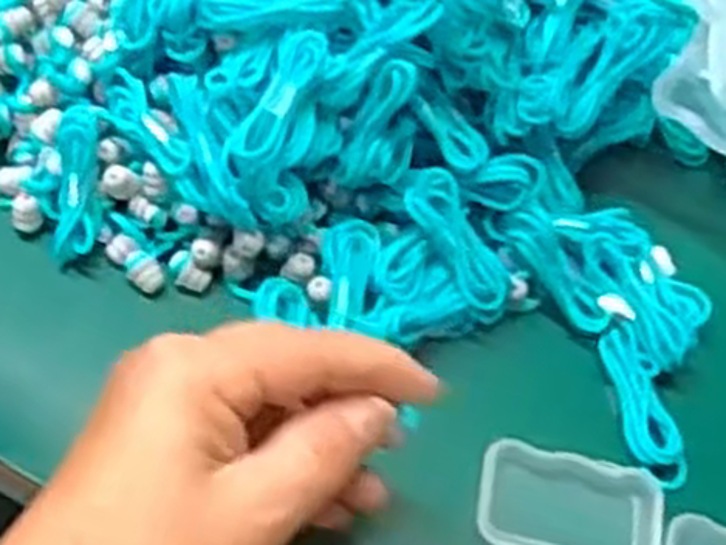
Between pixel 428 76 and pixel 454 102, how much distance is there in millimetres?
13

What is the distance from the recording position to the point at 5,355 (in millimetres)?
395

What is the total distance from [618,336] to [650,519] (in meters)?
0.064

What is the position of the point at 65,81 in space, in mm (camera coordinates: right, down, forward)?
(-104, -67, 412)

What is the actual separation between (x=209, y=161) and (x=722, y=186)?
0.672 ft

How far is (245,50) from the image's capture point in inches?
15.52

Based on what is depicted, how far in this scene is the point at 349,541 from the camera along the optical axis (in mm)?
372

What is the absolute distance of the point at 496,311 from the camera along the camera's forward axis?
41.5cm

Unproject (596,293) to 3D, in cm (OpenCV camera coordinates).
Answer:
(7.9, 0.7, 42.4)

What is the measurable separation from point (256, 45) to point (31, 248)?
10.7cm

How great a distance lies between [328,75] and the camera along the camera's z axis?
39.1cm

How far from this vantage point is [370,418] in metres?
0.328

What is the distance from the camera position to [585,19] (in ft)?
1.392

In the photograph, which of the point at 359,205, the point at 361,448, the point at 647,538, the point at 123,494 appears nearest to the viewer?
the point at 123,494

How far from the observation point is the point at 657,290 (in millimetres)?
434

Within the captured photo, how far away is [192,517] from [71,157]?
15.7 cm

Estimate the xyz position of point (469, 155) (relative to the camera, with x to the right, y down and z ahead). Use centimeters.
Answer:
(3.5, -3.9, 41.2)

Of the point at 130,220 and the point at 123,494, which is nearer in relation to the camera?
the point at 123,494

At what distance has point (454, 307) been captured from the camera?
0.409 metres

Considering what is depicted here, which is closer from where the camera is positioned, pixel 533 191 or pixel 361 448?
pixel 361 448

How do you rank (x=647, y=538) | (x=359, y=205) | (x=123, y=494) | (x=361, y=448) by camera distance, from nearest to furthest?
(x=123, y=494)
(x=361, y=448)
(x=647, y=538)
(x=359, y=205)

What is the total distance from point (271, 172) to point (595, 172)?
0.154 metres
